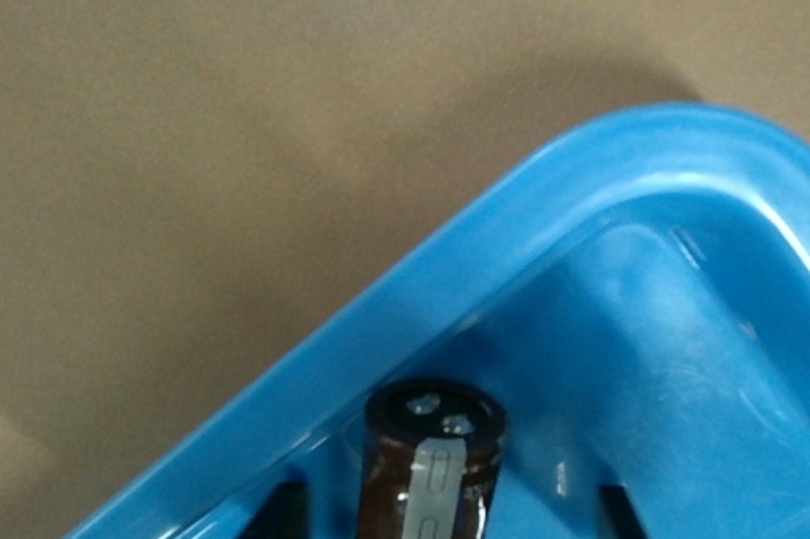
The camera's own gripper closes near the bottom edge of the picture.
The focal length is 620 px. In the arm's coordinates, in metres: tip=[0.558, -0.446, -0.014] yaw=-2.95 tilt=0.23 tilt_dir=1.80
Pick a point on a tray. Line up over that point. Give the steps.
Tray: at (693, 164)
Spot straight below the gripper: (451, 528)
Error right in the picture ≈ 0.044 m
Error up in the picture ≈ 0.099 m
Picture right, in the arm's axes = (cos(yaw), sin(yaw)) = (cos(-2.95), sin(-2.95)) = (-0.982, -0.190)
Picture up, in the arm's axes = (-sin(yaw), cos(yaw)) = (0.190, -0.982)
Move = error right × picture right + error up × picture up = 0.044 × (-0.982, -0.190) + 0.099 × (0.190, -0.982) = (-0.024, -0.106) m
New position = tip + move = (0.558, -0.446) + (-0.024, -0.106) = (0.534, -0.552) m
Distance to move = √((-0.024)² + (-0.106)²) = 0.109 m
Lined up before moving (within 0.02 m)? 0.109 ≥ 0.02, so no
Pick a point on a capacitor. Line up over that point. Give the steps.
Capacitor: at (424, 530)
Spot straight below the gripper: (451, 528)
Error right in the picture ≈ -0.002 m
Error up in the picture ≈ 0.030 m
Picture right, in the arm's axes = (cos(yaw), sin(yaw)) = (cos(-2.95), sin(-2.95)) = (-0.982, -0.190)
Picture up, in the arm's axes = (-sin(yaw), cos(yaw)) = (0.190, -0.982)
Move = error right × picture right + error up × picture up = -0.002 × (-0.982, -0.190) + 0.030 × (0.190, -0.982) = (0.008, -0.029) m
New position = tip + move = (0.558, -0.446) + (0.008, -0.029) = (0.566, -0.475) m
Distance to move = √(0.008² + (-0.029)²) = 0.030 m
Lined up before moving (within 0.02 m)? 0.030 ≥ 0.02, so no
